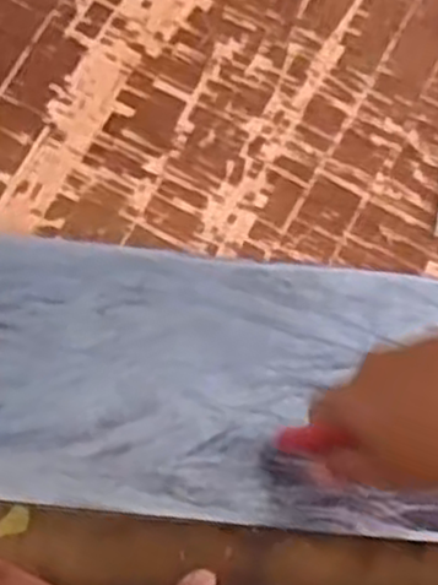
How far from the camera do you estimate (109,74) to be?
66.1 cm

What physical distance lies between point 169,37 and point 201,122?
0.229ft

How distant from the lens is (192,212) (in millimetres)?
629

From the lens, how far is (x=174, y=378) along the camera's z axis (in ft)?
1.892

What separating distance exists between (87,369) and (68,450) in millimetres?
52

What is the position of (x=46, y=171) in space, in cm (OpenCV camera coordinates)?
(-11.8, -8.2, 62.9)

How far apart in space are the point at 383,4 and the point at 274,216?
0.189 m

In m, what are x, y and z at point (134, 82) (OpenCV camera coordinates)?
(-0.060, -0.145, 0.660)

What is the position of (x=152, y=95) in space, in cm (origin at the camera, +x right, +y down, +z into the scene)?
(-4.7, -13.6, 65.8)

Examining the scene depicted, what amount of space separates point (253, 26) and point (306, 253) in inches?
6.88

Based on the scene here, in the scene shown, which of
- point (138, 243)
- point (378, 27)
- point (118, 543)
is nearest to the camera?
point (118, 543)

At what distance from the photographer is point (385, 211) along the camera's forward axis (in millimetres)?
647

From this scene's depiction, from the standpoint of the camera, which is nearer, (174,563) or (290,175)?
(174,563)

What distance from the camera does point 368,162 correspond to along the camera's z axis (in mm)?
660

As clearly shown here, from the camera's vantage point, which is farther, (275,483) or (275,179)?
(275,179)

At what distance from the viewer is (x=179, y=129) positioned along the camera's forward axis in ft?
2.137

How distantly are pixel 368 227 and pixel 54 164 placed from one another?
216 millimetres

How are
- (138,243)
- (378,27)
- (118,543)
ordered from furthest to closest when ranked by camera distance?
(378,27)
(138,243)
(118,543)

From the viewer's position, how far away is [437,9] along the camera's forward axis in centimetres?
70.8

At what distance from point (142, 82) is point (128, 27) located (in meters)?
0.045

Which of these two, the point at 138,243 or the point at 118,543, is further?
the point at 138,243

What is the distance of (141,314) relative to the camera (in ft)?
1.933

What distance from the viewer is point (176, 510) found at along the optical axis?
0.554 m
